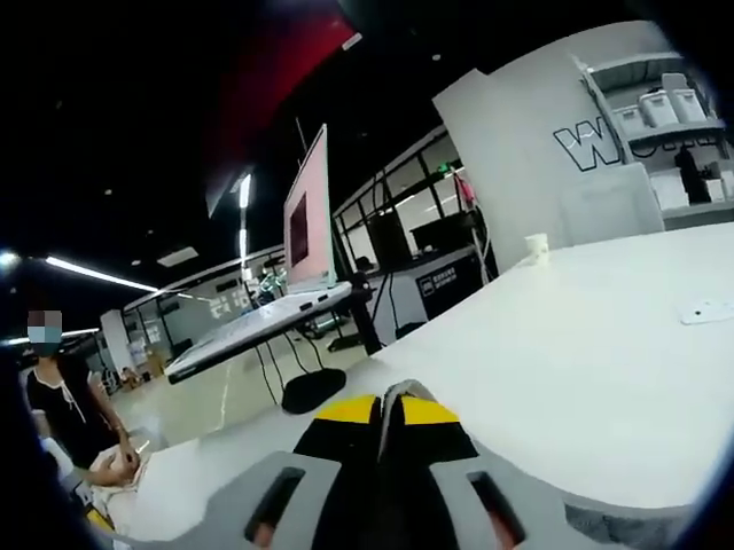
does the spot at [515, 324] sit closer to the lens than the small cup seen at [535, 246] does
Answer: Yes.
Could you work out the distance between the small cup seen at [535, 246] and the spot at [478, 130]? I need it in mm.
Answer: ~2131 millimetres
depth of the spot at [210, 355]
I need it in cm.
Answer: I'd estimate 21.1 centimetres.
